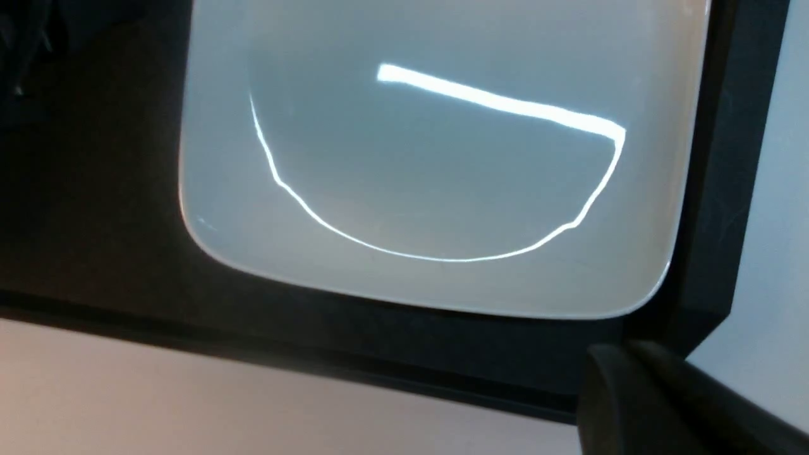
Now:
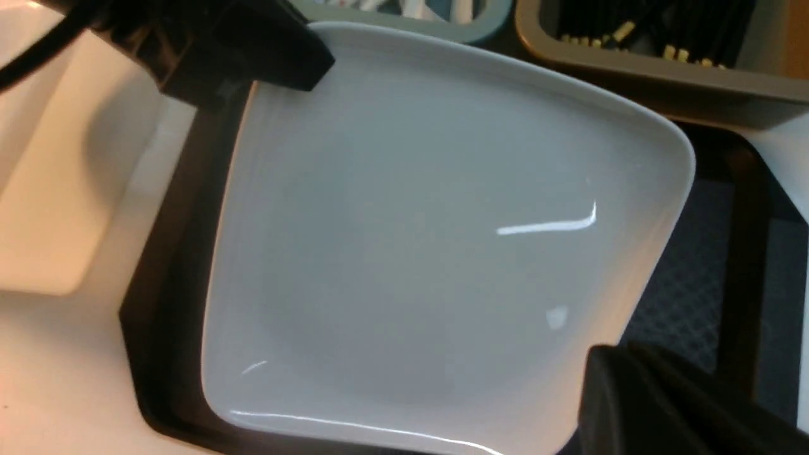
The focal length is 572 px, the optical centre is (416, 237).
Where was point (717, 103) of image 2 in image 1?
out of view
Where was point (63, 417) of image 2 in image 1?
out of view
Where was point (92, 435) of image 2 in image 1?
out of view
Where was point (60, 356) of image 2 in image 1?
out of view
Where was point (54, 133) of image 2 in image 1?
out of view
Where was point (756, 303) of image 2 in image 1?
[715, 80]
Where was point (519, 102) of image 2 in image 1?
out of view
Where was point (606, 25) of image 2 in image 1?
out of view
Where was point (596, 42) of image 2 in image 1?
out of view
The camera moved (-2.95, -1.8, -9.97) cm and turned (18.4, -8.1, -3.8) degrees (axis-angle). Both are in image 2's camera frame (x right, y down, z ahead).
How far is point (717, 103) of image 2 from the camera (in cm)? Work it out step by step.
In image 1: out of view, so can't triangulate
Estimated depth ~ 38.3 cm
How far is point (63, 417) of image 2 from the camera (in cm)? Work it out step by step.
In image 1: out of view, so can't triangulate
Estimated depth ~ 41.8 cm
